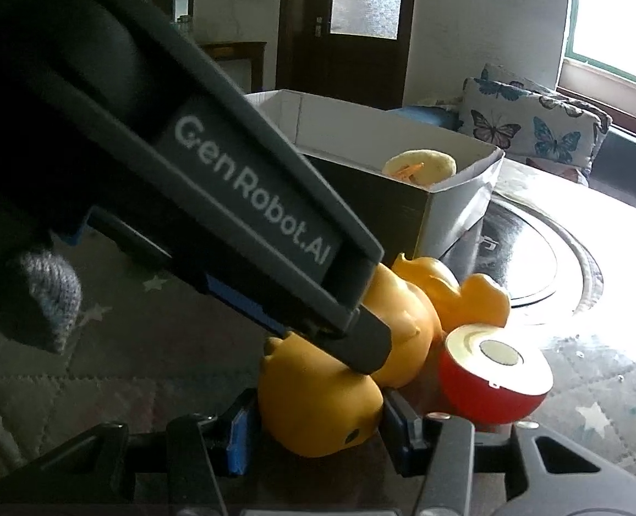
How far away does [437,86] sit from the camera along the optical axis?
1.913 meters

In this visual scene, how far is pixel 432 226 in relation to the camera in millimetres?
243

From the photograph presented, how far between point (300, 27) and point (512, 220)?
2429mm

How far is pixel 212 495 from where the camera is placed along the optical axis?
6.0 centimetres

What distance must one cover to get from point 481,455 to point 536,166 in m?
1.618

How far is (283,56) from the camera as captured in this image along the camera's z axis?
235.5 cm

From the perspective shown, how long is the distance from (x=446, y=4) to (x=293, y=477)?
217.7 centimetres

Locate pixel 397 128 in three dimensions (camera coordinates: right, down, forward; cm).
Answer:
(8.3, -13.8, 41.3)

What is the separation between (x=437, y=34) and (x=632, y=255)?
1.856 meters

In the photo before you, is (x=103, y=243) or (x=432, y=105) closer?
(x=103, y=243)

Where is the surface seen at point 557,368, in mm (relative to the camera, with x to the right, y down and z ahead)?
(140, 61, 202)

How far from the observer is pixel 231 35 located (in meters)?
2.430

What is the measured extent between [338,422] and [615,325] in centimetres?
25.3

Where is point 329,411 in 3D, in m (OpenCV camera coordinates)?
(0.003, 0.044, 0.112)

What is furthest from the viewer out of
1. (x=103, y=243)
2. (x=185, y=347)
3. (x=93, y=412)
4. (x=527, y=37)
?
(x=527, y=37)

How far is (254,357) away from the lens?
0.199m

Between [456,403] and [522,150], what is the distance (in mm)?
1561

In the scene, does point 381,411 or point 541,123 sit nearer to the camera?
point 381,411

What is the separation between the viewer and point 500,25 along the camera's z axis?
161.3 centimetres

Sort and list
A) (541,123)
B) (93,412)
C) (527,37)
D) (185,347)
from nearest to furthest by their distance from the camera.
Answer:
(93,412) → (185,347) → (541,123) → (527,37)

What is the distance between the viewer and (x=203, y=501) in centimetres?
5.7

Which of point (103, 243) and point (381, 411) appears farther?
point (103, 243)

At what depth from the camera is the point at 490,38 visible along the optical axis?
65.71 inches
